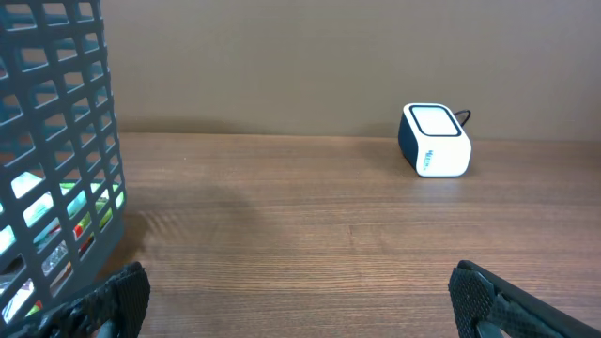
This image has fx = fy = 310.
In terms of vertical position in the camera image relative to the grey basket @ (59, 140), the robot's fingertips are further down.
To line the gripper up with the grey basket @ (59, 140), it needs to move 17.8cm left.
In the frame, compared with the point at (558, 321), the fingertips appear higher.
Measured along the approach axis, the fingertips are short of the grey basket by 13.9cm.
